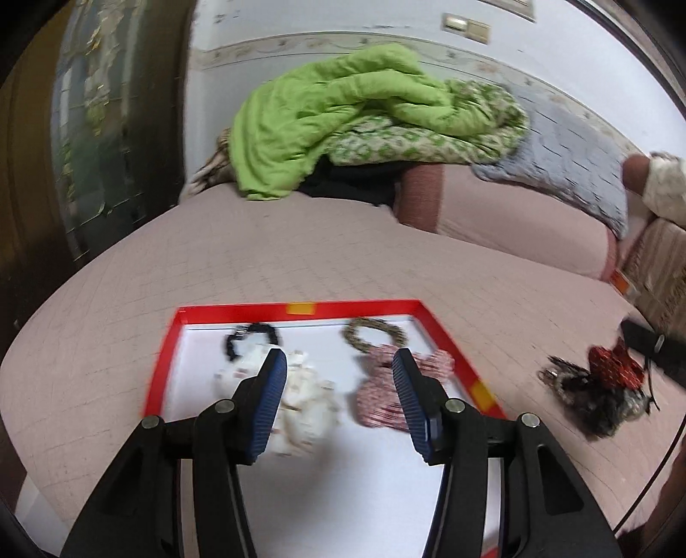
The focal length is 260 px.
what is distance of point (352, 387) to the camera
Answer in millimeters. No need to be exact. Just the number. -> 204
what is distance of point (336, 79) to the camera
Answer in millimeters. No need to be exact. Just the number. -> 528
what is distance of point (124, 389) to the camera
Answer in millimeters. No need to be exact. Just the number. -> 159
what is distance of point (242, 274) to the camera
Answer in millimeters. No need to be exact. Just the number. -> 335
what is distance of point (353, 304) to the camera
Answer in millimeters. No need to be exact. Just the number. -> 268
what is distance of point (260, 281) to the camera
Answer in millimeters. No need to be exact. Just the number. -> 327
please estimate depth for point (434, 296)
Answer in millimeters. No need to be exact. Just the number. -> 351
What distance separates point (353, 304) from point (242, 274), in millimeters? No need to be exact. Just the number. -> 164
